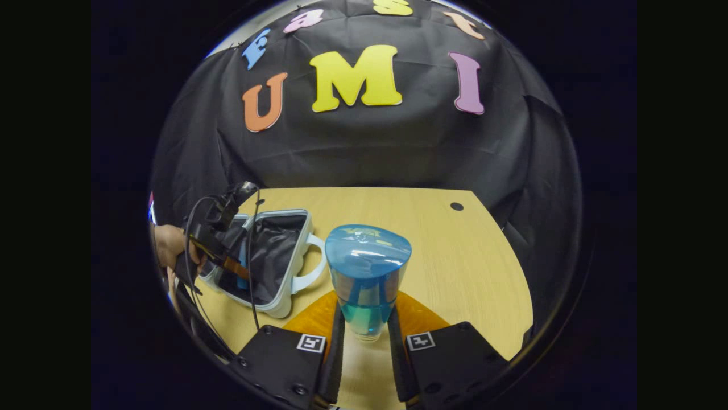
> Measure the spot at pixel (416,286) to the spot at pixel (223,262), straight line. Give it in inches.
15.7 in
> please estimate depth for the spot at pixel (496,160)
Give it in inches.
25.6 in
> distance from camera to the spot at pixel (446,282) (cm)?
36.8 cm
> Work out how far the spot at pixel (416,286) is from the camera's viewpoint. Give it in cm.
37.1 cm
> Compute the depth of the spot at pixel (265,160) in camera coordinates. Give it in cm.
77.5 cm
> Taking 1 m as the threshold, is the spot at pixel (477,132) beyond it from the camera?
no
